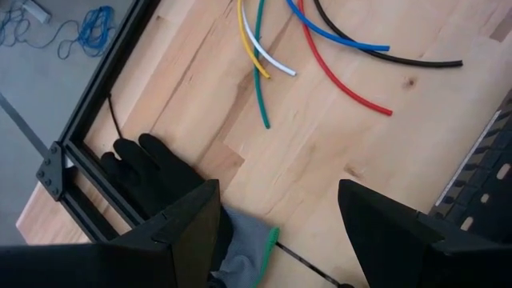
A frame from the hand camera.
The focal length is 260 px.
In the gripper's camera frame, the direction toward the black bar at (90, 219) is down.
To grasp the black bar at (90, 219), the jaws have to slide left.
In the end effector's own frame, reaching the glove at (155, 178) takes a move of 0.13 m to the left, 0.08 m down and 0.17 m forward.
